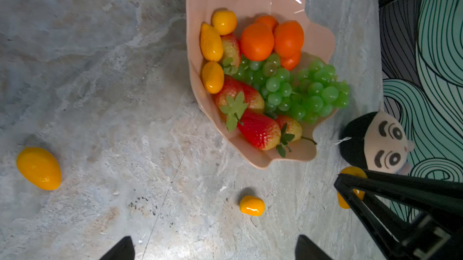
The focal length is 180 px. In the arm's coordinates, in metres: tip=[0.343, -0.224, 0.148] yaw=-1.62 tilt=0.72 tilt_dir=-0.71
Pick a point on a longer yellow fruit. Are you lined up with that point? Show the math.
Longer yellow fruit: at (38, 166)
Where the gripper would land, going straight down: (160, 192)
Gap right in the picture ≈ -0.104 m
Gap up in the picture ≈ 0.035 m
Picture right, in the arm's axes = (cos(yaw), sin(yaw)) = (cos(-1.62), sin(-1.62)) = (-0.049, -0.999)
Picture up, in the arm's axes = (-sin(yaw), cos(yaw)) = (0.999, -0.049)
Move = gap right * picture right + gap up * picture up = -0.104 * (-0.049, -0.999) + 0.035 * (0.999, -0.049) = (0.040, 0.102) m
Target = tip + move = (0.343, -0.224) + (0.040, 0.102) = (0.383, -0.122) m
Distance to move = sqrt(0.040^2 + 0.102^2) = 0.110 m
Lined up (within 0.02 m)? 0.110 >= 0.02, so no
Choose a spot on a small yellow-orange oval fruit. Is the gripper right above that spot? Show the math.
Small yellow-orange oval fruit: at (252, 204)
Where the gripper would land, going straight down: (160, 192)
Gap right in the picture ≈ 0.123 m
Gap up in the picture ≈ -0.025 m
Picture right, in the arm's axes = (cos(yaw), sin(yaw)) = (cos(-1.62), sin(-1.62)) = (-0.049, -0.999)
Picture up, in the arm's axes = (-sin(yaw), cos(yaw)) = (0.999, -0.049)
Move = gap right * picture right + gap up * picture up = 0.123 * (-0.049, -0.999) + (-0.025) * (0.999, -0.049) = (-0.031, -0.122) m
Target = tip + move = (0.343, -0.224) + (-0.031, -0.122) = (0.312, -0.346) m
Distance to move = sqrt((-0.031)^2 + (-0.122)^2) = 0.126 m
Lined up (within 0.02 m)? 0.126 >= 0.02, so no
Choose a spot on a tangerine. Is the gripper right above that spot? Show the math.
Tangerine: at (256, 36)
Where the gripper would land, going straight down: (160, 192)
Gap right in the picture ≈ 0.098 m
Gap up in the picture ≈ 0.176 m
Picture right, in the arm's axes = (cos(yaw), sin(yaw)) = (cos(-1.62), sin(-1.62)) = (-0.049, -0.999)
Picture up, in the arm's axes = (-sin(yaw), cos(yaw)) = (0.999, -0.049)
Move = gap right * picture right + gap up * picture up = 0.098 * (-0.049, -0.999) + 0.176 * (0.999, -0.049) = (0.171, -0.107) m
Target = tip + move = (0.343, -0.224) + (0.171, -0.107) = (0.514, -0.331) m
Distance to move = sqrt(0.171^2 + (-0.107)^2) = 0.202 m
Lined up (within 0.02 m)? 0.202 >= 0.02, so no
